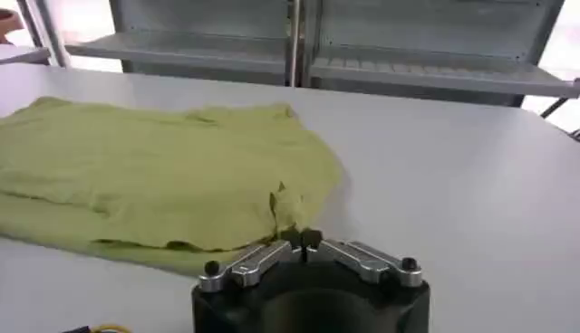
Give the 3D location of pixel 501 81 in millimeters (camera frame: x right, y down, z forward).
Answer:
(713, -310, 1018)

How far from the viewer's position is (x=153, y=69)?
153.6 cm

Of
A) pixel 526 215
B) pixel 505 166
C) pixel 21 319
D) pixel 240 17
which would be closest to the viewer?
pixel 21 319

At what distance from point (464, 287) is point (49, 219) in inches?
15.32

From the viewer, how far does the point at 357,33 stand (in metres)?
1.334

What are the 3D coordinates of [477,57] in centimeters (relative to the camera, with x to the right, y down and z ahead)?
(79.6, -49.8, 129.0)

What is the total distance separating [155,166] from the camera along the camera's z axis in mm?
358

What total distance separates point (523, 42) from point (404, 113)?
1103mm

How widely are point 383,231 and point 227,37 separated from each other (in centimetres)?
137.8

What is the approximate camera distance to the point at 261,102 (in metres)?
0.572

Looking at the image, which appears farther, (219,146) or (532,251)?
(219,146)

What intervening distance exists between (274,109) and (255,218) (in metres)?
0.267

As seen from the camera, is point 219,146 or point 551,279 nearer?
point 551,279

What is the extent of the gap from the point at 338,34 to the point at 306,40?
1.454ft

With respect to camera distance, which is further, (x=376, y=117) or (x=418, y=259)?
(x=376, y=117)

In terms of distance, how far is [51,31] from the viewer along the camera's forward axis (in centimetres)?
182.8

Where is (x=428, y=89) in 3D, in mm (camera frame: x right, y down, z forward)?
(623, -385, 1384)

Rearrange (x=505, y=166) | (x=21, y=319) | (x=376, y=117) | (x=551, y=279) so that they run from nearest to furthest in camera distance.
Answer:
1. (x=21, y=319)
2. (x=551, y=279)
3. (x=505, y=166)
4. (x=376, y=117)

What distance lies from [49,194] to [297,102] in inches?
16.13

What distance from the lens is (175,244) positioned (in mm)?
273

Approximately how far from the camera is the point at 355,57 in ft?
3.980

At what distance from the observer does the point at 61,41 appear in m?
1.860

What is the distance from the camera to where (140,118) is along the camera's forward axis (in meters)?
0.470
